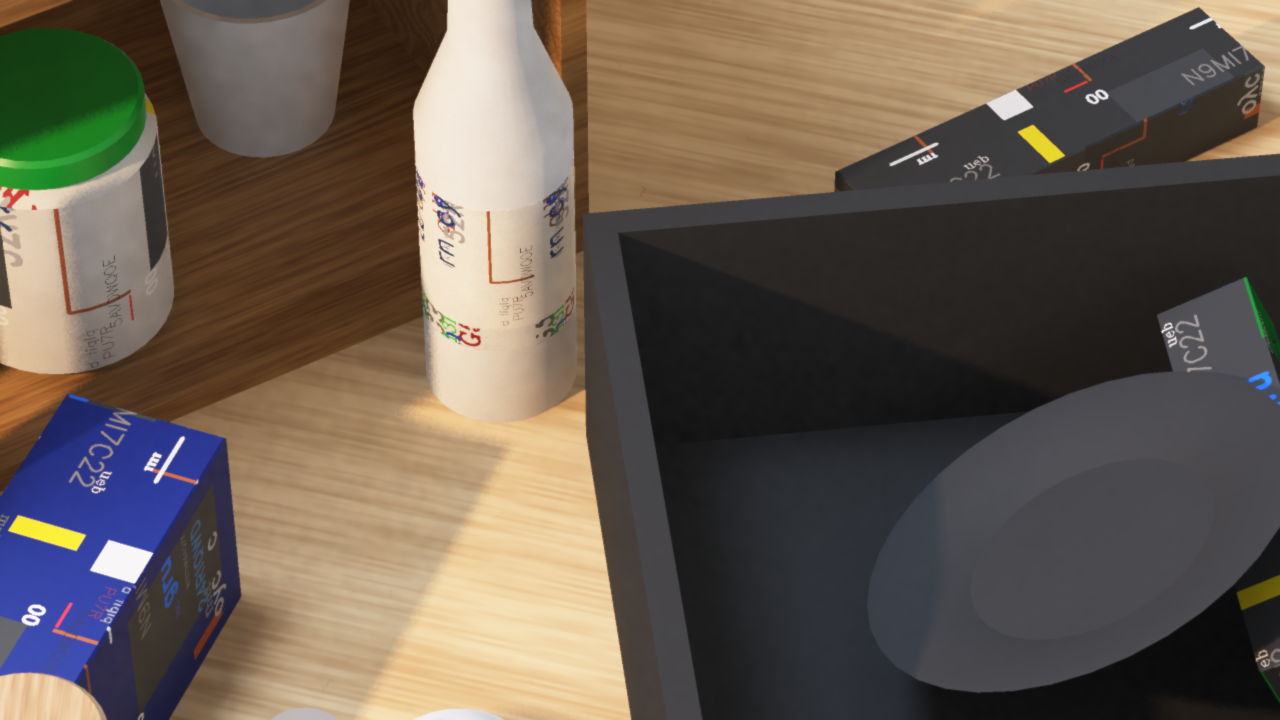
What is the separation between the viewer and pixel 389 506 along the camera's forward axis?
174.8 centimetres

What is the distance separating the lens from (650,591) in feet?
5.11

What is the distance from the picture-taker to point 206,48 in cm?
181.9

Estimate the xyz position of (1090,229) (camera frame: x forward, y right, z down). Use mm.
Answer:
(1711, 170, -49)

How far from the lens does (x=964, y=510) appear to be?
5.491ft

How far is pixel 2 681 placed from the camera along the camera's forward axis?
1503 millimetres

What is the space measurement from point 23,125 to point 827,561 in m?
0.35

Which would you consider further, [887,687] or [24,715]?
[887,687]

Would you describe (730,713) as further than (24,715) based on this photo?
Yes

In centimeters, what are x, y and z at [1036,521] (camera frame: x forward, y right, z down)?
(165.8, 14.5, 5.9)

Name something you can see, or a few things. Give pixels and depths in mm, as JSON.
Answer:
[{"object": "plate", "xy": [1080, 532], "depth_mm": 1640}]

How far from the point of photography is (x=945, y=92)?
6.276 feet

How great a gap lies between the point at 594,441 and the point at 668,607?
0.19 meters

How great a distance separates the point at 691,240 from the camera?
1.69 m

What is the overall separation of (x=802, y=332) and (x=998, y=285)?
0.08 meters

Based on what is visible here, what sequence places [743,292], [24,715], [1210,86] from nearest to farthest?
[24,715], [743,292], [1210,86]

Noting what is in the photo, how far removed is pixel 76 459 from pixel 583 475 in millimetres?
216

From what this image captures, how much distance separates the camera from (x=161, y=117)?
6.186 feet
